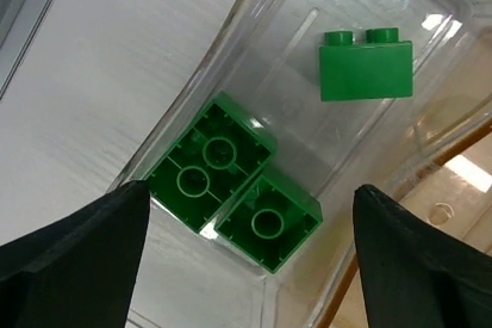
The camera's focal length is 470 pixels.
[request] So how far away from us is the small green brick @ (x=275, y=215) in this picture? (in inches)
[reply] About 7.3 inches
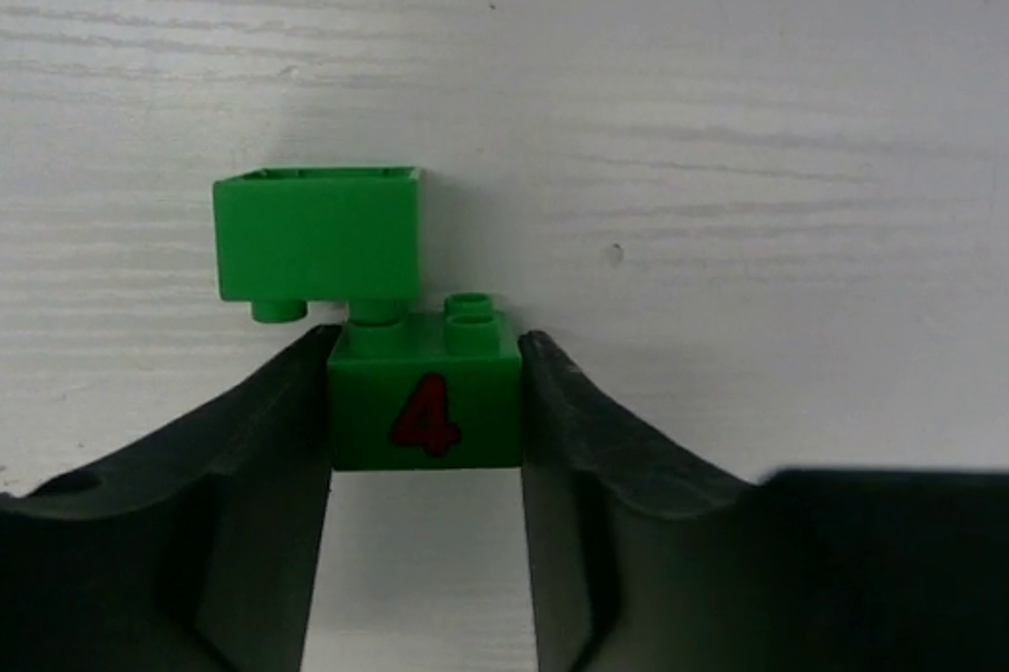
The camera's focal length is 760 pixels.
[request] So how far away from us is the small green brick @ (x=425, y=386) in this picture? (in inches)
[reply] About 4.8 inches
